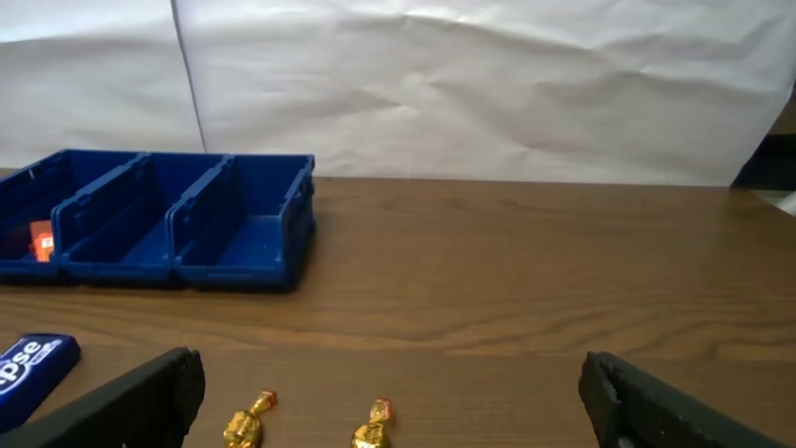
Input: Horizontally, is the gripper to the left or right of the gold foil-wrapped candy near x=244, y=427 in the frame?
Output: right
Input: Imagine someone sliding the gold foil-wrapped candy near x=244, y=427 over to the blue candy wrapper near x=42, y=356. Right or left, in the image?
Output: left
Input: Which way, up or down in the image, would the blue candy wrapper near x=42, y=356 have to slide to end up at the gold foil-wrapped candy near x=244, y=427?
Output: down
